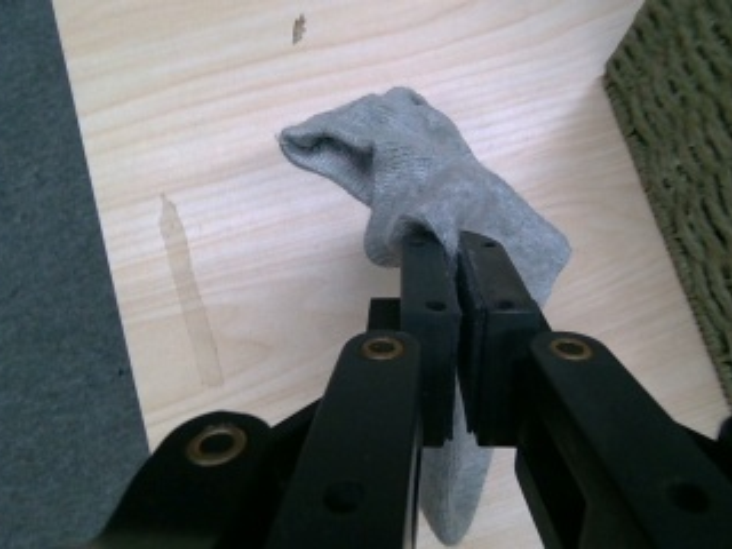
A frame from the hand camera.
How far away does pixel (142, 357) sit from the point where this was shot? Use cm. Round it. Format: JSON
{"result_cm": 22}

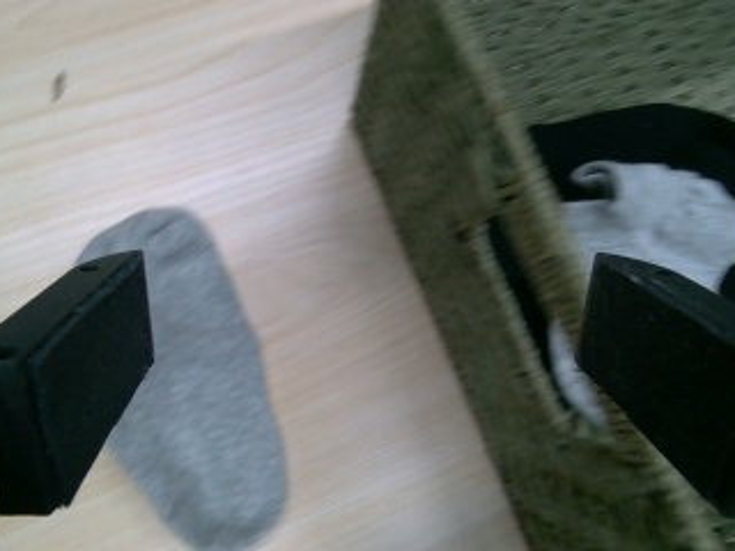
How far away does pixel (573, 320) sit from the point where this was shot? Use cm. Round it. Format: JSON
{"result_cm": 14}

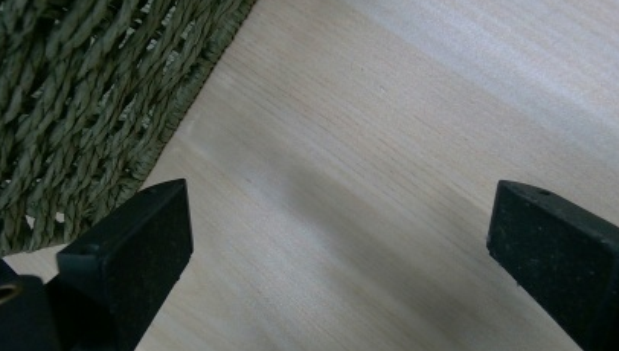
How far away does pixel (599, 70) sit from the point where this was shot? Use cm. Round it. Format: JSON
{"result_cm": 10}

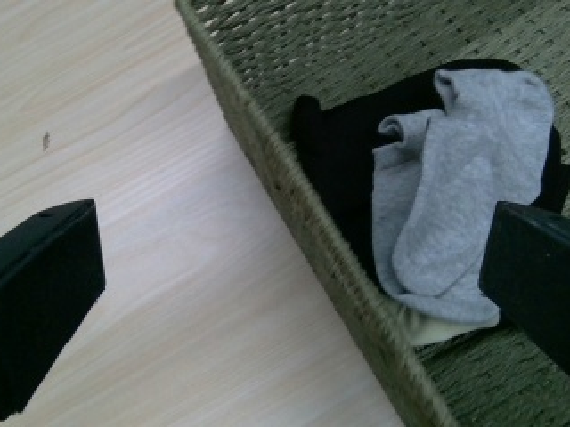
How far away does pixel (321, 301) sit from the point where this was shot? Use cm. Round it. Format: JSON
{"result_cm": 26}

